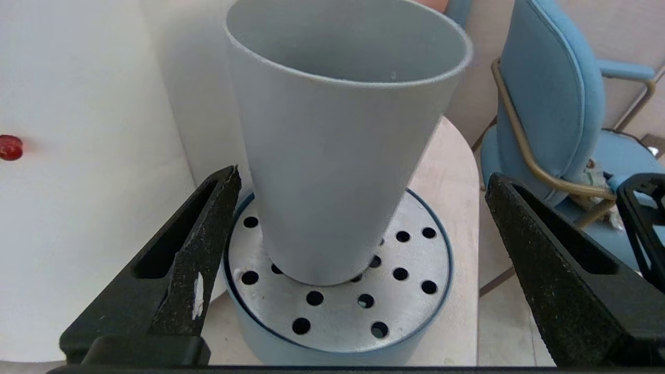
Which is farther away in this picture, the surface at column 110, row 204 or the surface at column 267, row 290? the surface at column 267, row 290
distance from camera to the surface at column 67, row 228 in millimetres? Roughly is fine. 109 mm
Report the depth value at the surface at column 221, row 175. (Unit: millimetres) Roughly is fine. 120 mm
